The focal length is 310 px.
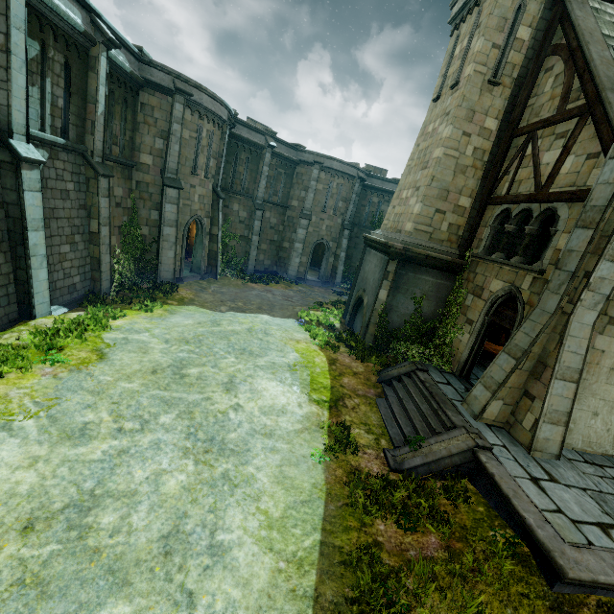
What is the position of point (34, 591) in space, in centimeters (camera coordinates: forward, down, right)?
(400, 371, -356)

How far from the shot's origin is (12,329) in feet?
30.2

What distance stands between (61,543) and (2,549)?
0.68 meters

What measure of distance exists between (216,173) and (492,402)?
61.5 ft

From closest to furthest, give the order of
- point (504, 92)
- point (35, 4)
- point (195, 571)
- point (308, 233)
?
point (195, 571)
point (35, 4)
point (504, 92)
point (308, 233)

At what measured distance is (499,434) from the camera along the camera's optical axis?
8.24 metres

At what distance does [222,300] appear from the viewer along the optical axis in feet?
55.2

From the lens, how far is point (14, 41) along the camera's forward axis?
7867 mm

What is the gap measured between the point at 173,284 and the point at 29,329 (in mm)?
8036

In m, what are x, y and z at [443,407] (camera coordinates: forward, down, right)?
(9.03, 2.95, 4.02)

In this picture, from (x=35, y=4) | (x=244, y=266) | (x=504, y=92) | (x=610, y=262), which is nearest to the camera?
(x=610, y=262)

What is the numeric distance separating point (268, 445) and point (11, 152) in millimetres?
10434

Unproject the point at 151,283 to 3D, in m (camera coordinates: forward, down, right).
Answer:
(16.28, -1.25, -8.27)

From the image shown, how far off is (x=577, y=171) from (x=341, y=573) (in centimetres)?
1111

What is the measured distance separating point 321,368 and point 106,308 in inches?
343

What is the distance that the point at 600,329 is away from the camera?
7855 millimetres

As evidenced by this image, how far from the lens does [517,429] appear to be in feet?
26.9

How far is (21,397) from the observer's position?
6.51 metres

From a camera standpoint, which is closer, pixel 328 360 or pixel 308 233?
pixel 328 360

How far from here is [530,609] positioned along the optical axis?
498 centimetres

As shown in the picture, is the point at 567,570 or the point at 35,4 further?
the point at 35,4

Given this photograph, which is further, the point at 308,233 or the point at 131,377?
the point at 308,233

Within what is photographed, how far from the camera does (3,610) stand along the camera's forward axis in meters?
3.77
